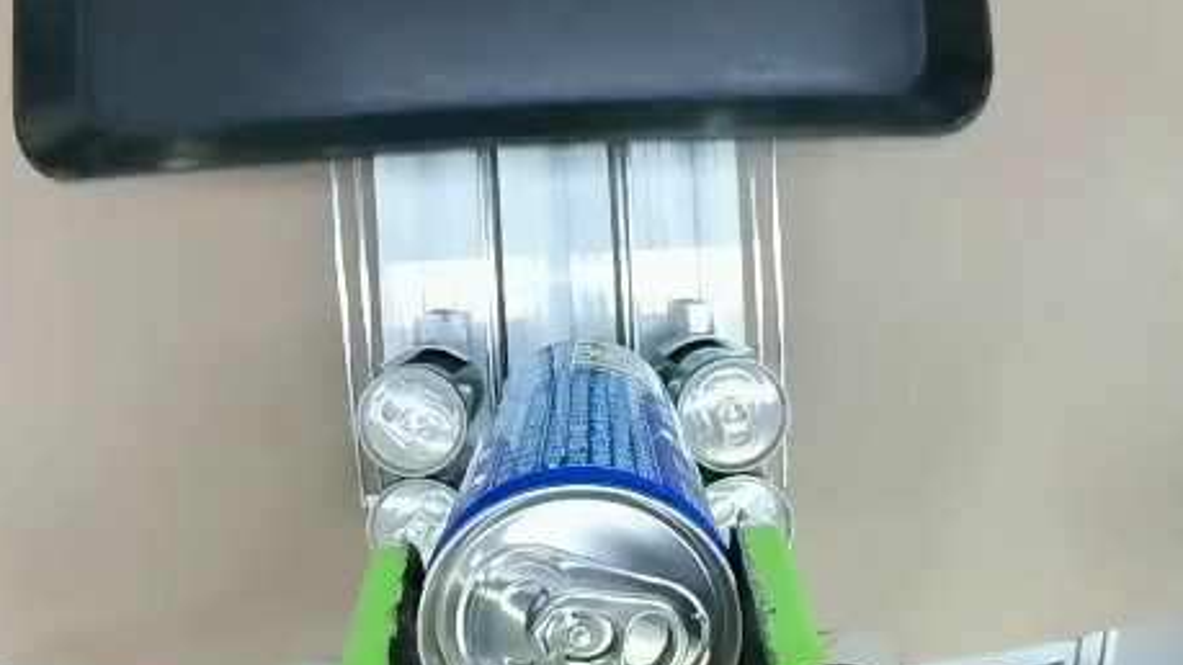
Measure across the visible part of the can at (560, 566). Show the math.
Real size ≈ 4.6 cm
Endpoints: (421, 613), (710, 517)
Size in the image = sqrt((710 - 421)^2 + (613 - 517)^2) = 305 px
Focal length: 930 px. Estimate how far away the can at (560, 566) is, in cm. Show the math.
Distance from the camera = focal length * real size / size in the image = 930 * 4.6 / 305 = 14.0 cm
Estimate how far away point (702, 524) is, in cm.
13.7
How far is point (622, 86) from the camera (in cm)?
40.4
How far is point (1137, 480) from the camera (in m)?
0.541
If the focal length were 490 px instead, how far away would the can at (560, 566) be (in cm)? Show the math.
Distance from the camera = focal length * real size / size in the image = 490 * 4.6 / 305 = 7.4 cm
